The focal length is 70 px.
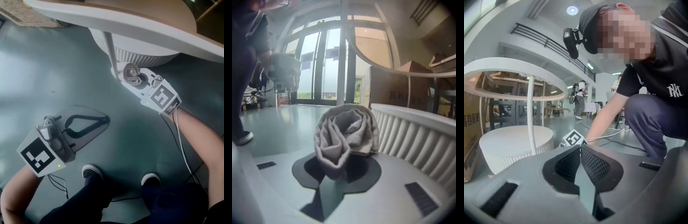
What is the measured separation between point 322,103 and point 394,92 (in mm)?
1453

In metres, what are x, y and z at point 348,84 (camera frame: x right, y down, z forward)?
(0.097, -0.600, 1.400)

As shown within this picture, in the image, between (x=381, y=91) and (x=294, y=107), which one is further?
(x=294, y=107)

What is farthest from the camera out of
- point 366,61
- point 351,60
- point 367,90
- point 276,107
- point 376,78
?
point 351,60

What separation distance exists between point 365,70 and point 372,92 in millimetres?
1232

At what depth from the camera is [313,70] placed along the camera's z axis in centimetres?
141.0

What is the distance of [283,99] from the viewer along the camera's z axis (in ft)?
4.97

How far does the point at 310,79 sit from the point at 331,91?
65.3 cm

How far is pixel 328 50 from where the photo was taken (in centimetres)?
130.0

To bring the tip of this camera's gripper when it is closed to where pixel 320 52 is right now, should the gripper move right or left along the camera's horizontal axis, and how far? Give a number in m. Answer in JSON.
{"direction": "left", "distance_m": 0.549}

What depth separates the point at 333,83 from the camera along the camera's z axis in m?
1.47

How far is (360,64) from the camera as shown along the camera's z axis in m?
1.34

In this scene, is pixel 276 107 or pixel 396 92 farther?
pixel 276 107

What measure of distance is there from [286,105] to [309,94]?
670 mm

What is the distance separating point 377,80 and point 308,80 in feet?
5.54

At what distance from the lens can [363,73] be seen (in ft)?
4.54

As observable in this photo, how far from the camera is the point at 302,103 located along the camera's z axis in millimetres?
1620

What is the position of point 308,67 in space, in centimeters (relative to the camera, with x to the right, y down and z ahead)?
(-93.4, -120.3, 143.4)

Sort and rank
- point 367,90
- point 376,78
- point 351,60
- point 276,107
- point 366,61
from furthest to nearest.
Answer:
point 351,60
point 276,107
point 367,90
point 376,78
point 366,61

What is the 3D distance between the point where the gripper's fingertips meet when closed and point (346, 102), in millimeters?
1392

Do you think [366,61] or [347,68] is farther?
[347,68]

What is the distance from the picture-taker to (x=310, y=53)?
134.6 centimetres

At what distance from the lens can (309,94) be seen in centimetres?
155.8

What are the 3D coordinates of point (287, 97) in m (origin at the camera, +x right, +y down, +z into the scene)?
(-1.703, -0.451, 1.578)

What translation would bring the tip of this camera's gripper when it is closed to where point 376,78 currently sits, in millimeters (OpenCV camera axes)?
(265, -306, 342)

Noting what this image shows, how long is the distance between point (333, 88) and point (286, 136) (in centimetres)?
140.3
